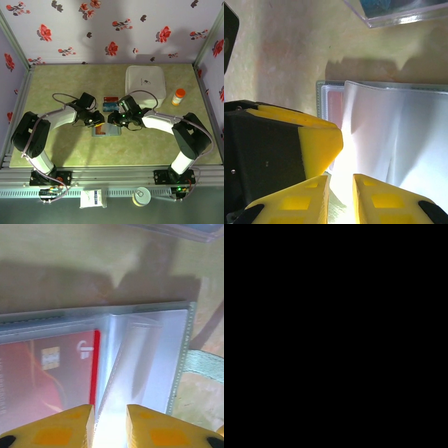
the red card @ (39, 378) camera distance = 100 mm
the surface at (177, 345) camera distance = 158 mm
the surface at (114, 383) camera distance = 135 mm
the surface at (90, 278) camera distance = 109 mm
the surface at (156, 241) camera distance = 126 mm
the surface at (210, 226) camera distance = 132 mm
